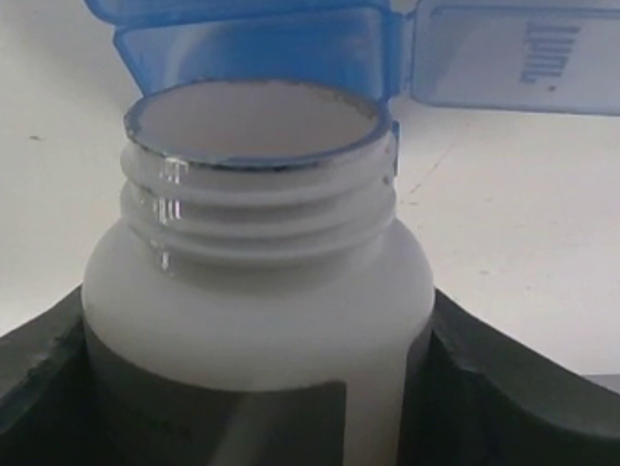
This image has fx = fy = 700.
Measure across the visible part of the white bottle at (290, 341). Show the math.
True span ≈ 4.5 cm
Edges: (90, 341), (425, 341)
Span in the image = 425 - 90 = 335 px
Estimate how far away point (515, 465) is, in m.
0.067
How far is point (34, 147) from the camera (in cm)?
16.8
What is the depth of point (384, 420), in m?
0.091
